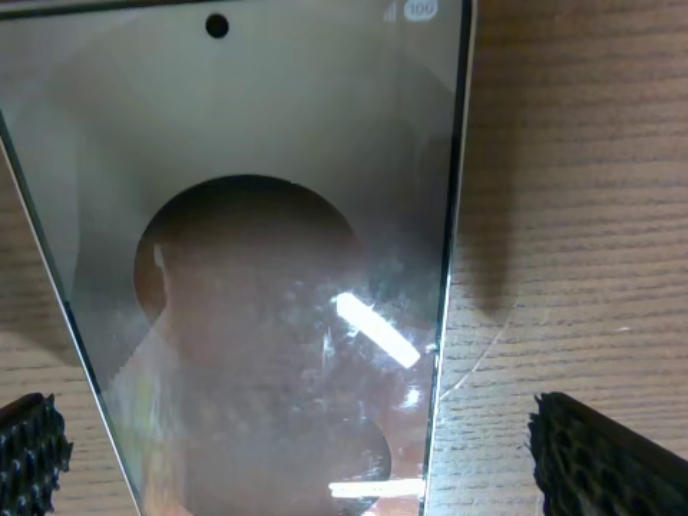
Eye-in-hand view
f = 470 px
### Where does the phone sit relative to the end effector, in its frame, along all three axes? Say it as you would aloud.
left by one centimetre / up by six centimetres / forward by one centimetre

